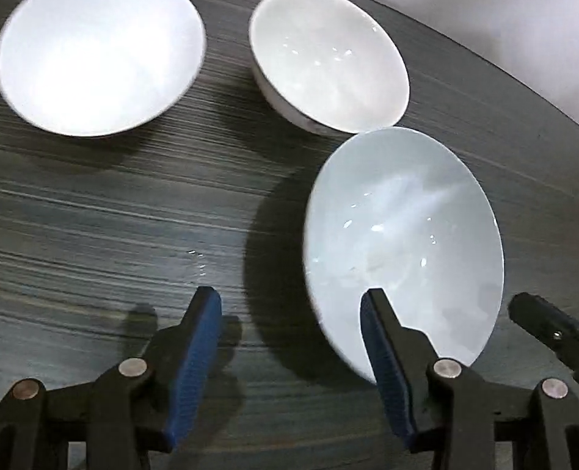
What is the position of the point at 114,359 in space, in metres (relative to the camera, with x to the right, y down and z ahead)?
(-0.092, 0.068, 0.178)

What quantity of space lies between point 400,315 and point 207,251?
0.132 meters

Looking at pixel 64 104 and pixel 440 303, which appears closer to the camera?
pixel 64 104

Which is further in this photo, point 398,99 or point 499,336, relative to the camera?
point 499,336

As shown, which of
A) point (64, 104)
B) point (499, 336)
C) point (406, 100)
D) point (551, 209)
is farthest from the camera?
point (551, 209)

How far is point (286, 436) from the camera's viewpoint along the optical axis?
208 millimetres

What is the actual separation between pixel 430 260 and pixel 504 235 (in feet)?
0.461

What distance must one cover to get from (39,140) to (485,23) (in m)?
0.677

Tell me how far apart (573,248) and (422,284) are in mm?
327

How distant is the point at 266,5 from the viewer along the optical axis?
0.195m

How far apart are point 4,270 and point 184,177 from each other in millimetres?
120

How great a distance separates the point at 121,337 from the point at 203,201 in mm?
91

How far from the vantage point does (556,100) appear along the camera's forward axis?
2.192 ft

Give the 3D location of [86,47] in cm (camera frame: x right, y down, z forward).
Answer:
(-12.2, -10.8, 17.9)

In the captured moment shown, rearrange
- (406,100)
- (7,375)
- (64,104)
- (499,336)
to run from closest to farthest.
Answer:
(7,375)
(64,104)
(406,100)
(499,336)

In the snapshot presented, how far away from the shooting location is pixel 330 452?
0.711ft

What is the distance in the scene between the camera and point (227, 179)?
0.731 feet

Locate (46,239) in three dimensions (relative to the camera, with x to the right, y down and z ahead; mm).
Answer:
(-131, 6, 173)

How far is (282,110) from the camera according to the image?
0.668 ft

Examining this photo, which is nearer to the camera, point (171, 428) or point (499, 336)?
point (171, 428)

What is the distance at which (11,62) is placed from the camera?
0.135 meters

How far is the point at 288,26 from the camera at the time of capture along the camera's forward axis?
0.217 metres

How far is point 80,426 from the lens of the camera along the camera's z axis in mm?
65
